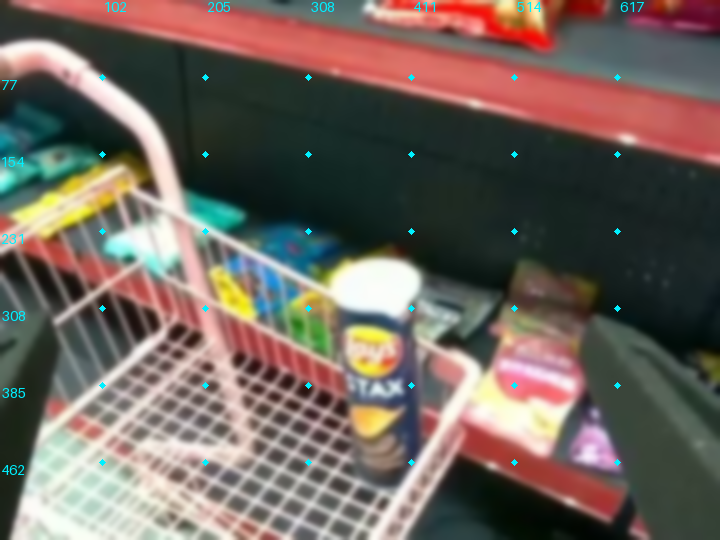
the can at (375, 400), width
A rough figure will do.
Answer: approx. 60mm
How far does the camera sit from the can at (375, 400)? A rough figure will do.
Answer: approx. 550mm
